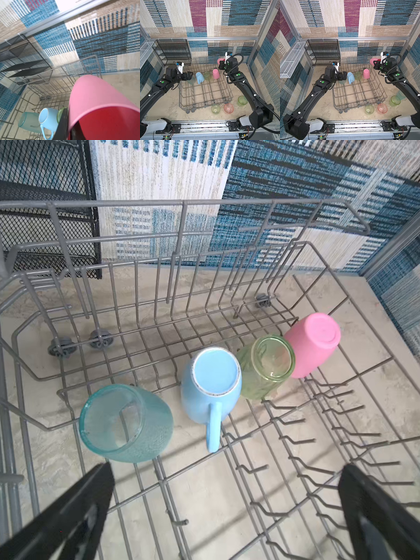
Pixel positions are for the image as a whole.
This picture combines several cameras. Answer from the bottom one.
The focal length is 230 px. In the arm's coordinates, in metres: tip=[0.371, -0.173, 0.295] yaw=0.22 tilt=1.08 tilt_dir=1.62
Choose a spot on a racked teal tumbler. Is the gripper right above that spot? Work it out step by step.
Racked teal tumbler: at (126, 423)
Where the gripper would land: (158, 502)
Gap right in the picture ≈ -0.049 m
Gap up in the picture ≈ 0.051 m
Picture right, in the arm's axes = (cos(yaw), sin(yaw)) = (cos(0.22), sin(0.22)) = (0.976, 0.218)
Picture up, in the arm's axes = (-sin(yaw), cos(yaw)) = (-0.218, 0.976)
Move = gap right × picture right + gap up × picture up = -0.049 × (0.976, 0.218) + 0.051 × (-0.218, 0.976) = (-0.059, 0.039) m
Target = tip + move = (0.371, -0.173) + (-0.059, 0.039) = (0.312, -0.134) m
Distance to move = √((-0.059)² + 0.039²) = 0.071 m
Lined up (within 0.02 m)? 0.071 ≥ 0.02, so no
